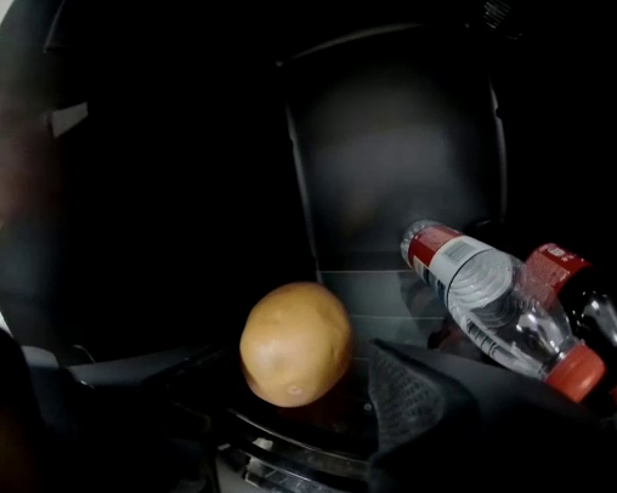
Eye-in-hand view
estimated depth of the fridge seen at (394, 157): 223 mm
camera-to-surface at (412, 158) distance: 215 mm
direct distance the surface at (412, 158)–the fridge seen at (394, 157): 24 mm
farther from camera (the surface at (418, 203) vs the surface at (463, 282)): The surface at (418, 203)
